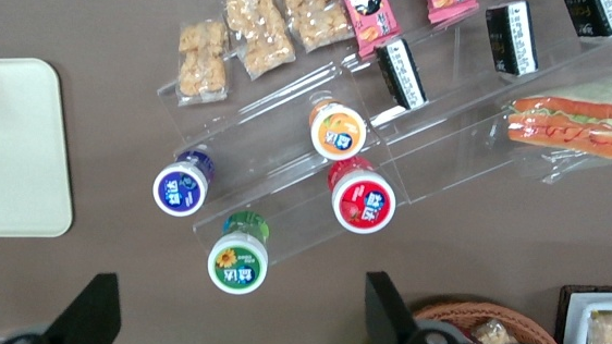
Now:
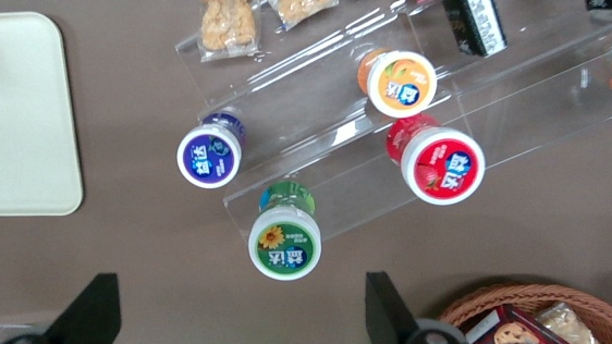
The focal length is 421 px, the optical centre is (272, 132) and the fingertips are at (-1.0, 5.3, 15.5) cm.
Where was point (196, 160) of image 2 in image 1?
[169, 192]
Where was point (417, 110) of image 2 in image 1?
[350, 154]
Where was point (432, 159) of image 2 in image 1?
[354, 196]
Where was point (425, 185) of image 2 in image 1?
[348, 217]
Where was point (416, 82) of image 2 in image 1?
[349, 131]
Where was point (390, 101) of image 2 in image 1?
[328, 147]
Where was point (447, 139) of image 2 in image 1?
[364, 181]
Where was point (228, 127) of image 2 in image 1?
[197, 165]
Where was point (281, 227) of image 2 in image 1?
[234, 249]
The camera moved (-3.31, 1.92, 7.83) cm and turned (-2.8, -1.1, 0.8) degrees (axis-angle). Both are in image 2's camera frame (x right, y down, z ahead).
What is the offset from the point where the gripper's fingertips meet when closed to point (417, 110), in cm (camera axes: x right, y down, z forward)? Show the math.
Match in image 1: (350, 154)
Lens distortion: small
Corrected for the turn = (350, 154) rotated by (2.8, 1.1, -0.8) degrees = (358, 132)
Disparity in x = 358 - 417 = -59 px
Pixels from centre = 358 - 272 = 86 px
Depth = (focal length * move right - pixels from centre * move ahead) / disparity = (421 * (-3.31) - 86 * 7.83) / (-59) = (-1393.51 - 673.38) / (-59) = -2066.89 / (-59) = 35.0 cm
Right of the camera = (x - centre x) * depth / focal length = (417 - 272) * 35.0 / 421 = 12.1 cm
Down from the camera = (y - centre y) * depth / focal length = (110 - 132) * 35.0 / 421 = -1.8 cm
Offset = (right, down, depth) - fingertips = (12.1, -1.8, 35.0) - (-1.0, 5.3, 15.5) = (13.1, -7.1, 19.5) cm
Between the fingers? no
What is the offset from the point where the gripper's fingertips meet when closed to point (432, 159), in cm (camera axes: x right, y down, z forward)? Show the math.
Match in image 1: (354, 196)
Lens distortion: small
Corrected for the turn = (354, 196) rotated by (2.8, 1.1, -0.8) degrees = (363, 174)
Disparity in x = 363 - 432 = -69 px
Pixels from centre = 363 - 272 = 91 px
Depth = (focal length * move right - pixels from centre * move ahead) / disparity = (421 * (-3.31) - 91 * 7.83) / (-69) = (-1393.51 - 712.53) / (-69) = -2106.04 / (-69) = 30.5 cm
Right of the camera = (x - centre x) * depth / focal length = (432 - 272) * 30.5 / 421 = 11.6 cm
Down from the camera = (y - centre y) * depth / focal length = (159 - 132) * 30.5 / 421 = 2.0 cm
Offset = (right, down, depth) - fingertips = (11.6, 2.0, 30.5) - (-1.0, 5.3, 15.5) = (12.6, -3.3, 15.0) cm
Between the fingers? no
